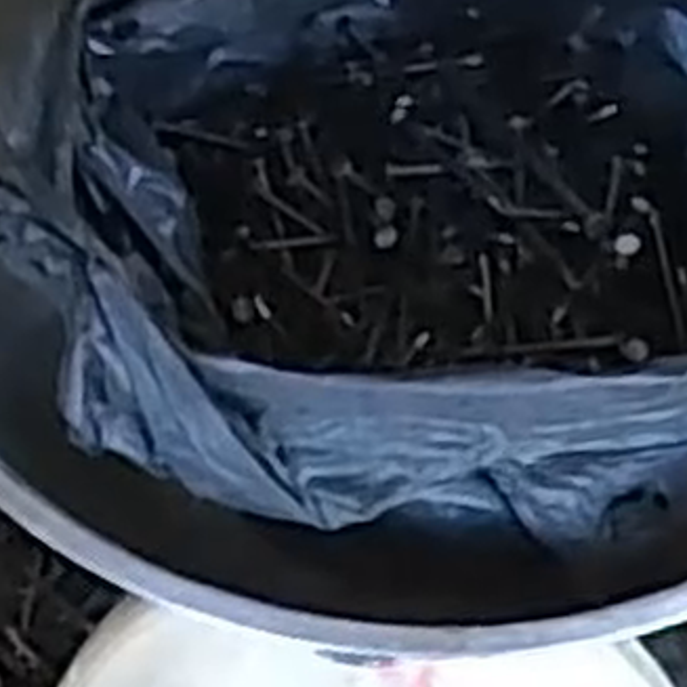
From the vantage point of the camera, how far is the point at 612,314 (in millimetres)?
373

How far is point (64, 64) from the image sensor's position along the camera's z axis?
342 mm

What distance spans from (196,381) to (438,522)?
2.27 inches

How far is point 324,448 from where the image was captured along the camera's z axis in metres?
0.32

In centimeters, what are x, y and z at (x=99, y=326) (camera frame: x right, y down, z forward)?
(-4.4, -0.3, 30.5)

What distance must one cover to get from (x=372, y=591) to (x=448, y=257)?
7.5cm

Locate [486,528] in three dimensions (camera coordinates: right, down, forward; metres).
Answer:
(0.028, 0.037, 0.332)

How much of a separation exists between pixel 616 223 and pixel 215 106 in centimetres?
10.8

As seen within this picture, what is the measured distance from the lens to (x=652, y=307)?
0.38 meters

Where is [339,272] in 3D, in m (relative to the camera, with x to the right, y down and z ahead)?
(-0.001, -0.016, 0.379)

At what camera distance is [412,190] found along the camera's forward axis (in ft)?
1.27

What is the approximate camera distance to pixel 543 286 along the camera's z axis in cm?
37.0

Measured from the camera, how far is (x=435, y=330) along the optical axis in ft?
1.22

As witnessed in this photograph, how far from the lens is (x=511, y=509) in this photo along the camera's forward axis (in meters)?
0.33

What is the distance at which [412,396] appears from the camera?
306 millimetres
